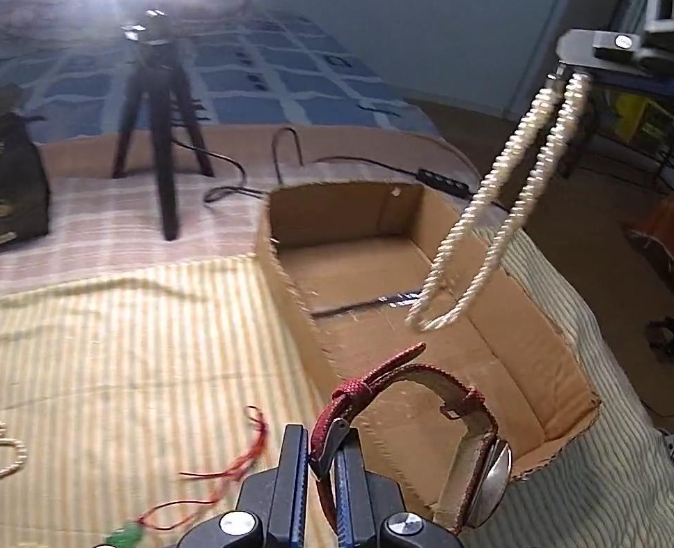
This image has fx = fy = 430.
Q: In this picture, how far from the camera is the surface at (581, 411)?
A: Its depth is about 26.3 cm.
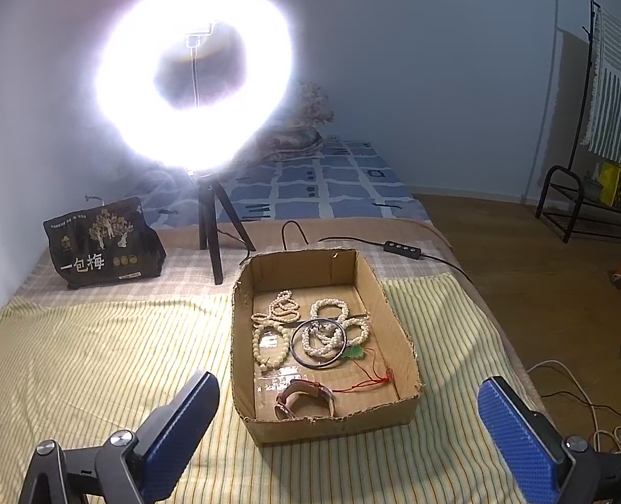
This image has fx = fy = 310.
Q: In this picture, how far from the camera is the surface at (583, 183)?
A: Its depth is about 118.4 cm.
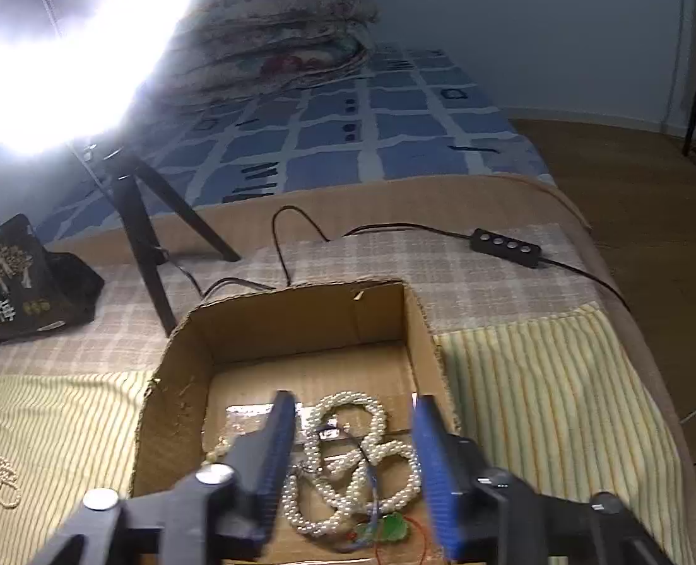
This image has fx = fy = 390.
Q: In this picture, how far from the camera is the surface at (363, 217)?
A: Its depth is about 43.0 cm.
